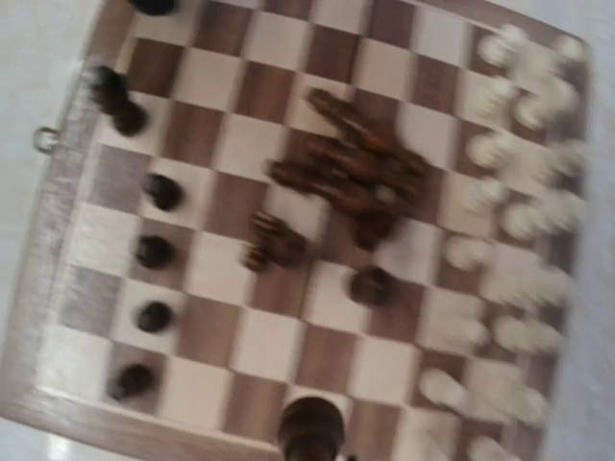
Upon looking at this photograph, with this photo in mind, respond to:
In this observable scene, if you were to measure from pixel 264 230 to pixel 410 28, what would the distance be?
0.142 m

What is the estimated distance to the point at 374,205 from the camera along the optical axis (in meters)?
0.228

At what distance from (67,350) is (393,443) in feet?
0.546

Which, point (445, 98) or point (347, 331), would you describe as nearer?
point (347, 331)

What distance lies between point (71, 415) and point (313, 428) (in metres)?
0.163

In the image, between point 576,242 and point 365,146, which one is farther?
point 576,242

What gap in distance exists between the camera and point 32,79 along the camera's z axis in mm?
258

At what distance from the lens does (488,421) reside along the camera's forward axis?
0.781ft

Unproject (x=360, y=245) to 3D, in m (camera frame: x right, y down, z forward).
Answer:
(0.028, 0.007, 0.235)

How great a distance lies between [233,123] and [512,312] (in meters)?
0.176

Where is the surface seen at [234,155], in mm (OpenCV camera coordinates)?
(-34, -37, 240)

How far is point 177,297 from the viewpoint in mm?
229

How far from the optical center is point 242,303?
0.232m

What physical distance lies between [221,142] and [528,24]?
0.651 ft

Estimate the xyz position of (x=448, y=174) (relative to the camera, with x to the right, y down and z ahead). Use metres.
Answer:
(0.076, -0.030, 0.251)

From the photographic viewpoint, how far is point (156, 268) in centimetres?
22.9

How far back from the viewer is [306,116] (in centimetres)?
24.6

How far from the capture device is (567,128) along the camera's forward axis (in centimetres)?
26.4

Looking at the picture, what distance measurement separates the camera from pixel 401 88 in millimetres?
254

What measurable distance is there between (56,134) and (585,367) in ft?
1.092

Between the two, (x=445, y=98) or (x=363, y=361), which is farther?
(x=445, y=98)
